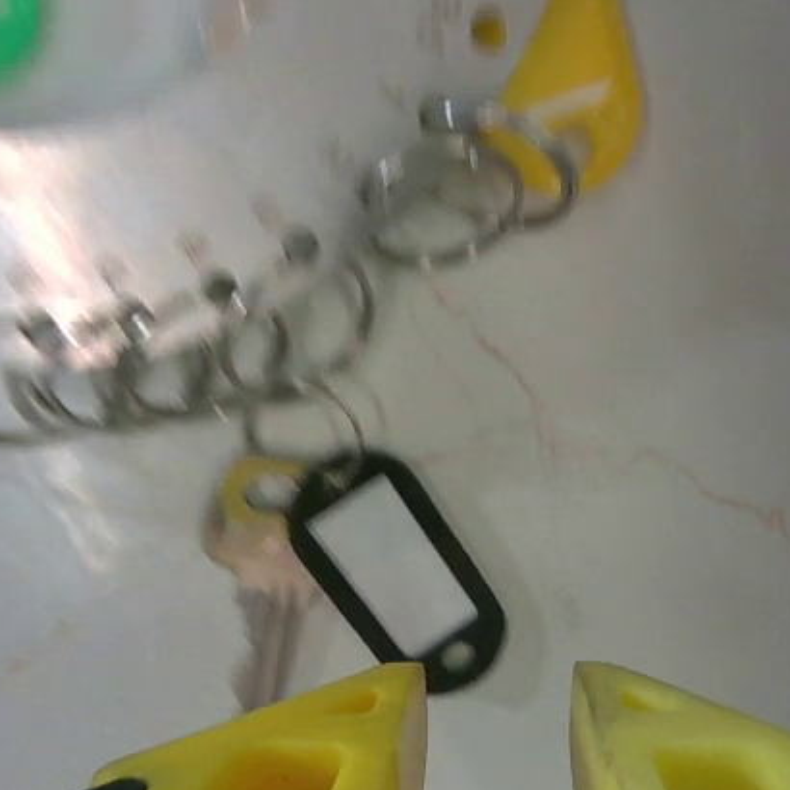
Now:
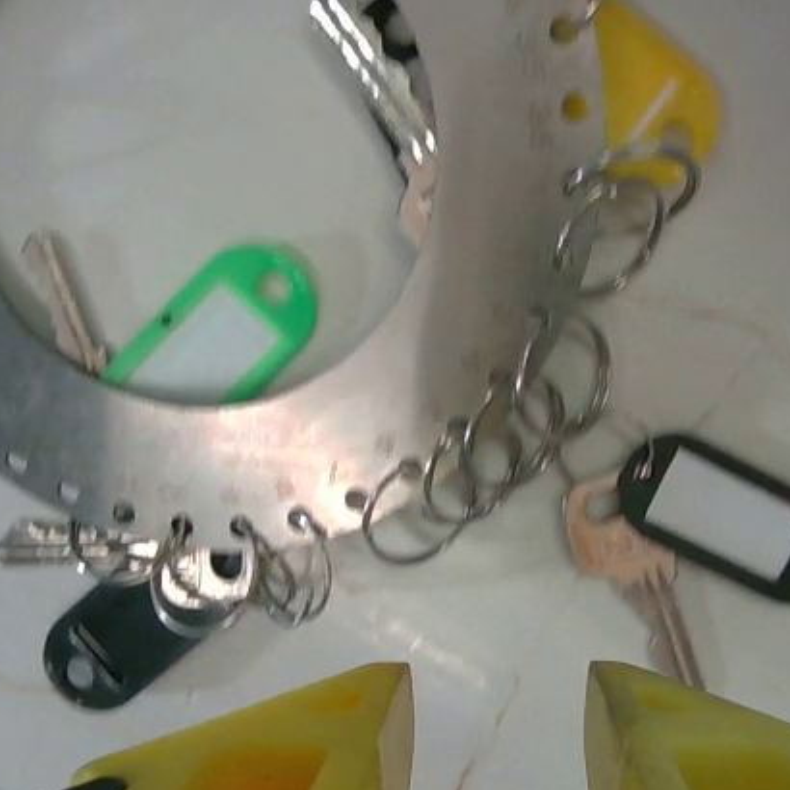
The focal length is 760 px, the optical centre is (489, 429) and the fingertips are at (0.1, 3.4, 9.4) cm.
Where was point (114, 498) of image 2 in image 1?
out of view
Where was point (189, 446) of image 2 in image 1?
out of view
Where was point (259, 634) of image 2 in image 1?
out of view
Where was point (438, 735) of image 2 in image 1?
out of view
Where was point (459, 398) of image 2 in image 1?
[158, 280]
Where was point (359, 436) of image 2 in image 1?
out of view
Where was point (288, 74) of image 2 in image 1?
out of view
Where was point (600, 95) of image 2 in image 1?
[523, 40]
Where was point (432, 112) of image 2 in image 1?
out of view
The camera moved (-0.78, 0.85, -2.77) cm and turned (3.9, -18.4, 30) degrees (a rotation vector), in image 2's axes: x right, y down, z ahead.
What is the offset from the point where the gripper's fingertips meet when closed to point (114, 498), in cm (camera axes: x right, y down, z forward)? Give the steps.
In image 1: out of view, so can't triangulate
Depth ≈ 14.3 cm
Right of the camera = (x − centre x) × depth ÷ focal length = (114 − 489) × 14.3 ÷ 760 = -7.1 cm
Down from the camera = (y − centre y) × depth ÷ focal length = (498 − 429) × 14.3 ÷ 760 = 1.3 cm
From the fingertips = (right, down, depth) − fingertips = (-7.1, 1.3, 14.3) − (0.1, 3.4, 9.4) = (-7.2, -2.1, 4.9) cm
Between the fingers? no
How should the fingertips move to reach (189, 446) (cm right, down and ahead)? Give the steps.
In image 1: out of view, so can't triangulate
Depth ≈ 14.0 cm
Right of the camera = (x − centre x) × depth ÷ focal length = (189 − 489) × 14.0 ÷ 760 = -5.5 cm
Down from the camera = (y − centre y) × depth ÷ focal length = (446 − 429) × 14.0 ÷ 760 = 0.3 cm
From the fingertips = (right, down, depth) − fingertips = (-5.5, 0.3, 14.0) − (0.1, 3.4, 9.4) = (-5.6, -3.1, 4.6) cm
Between the fingers? no
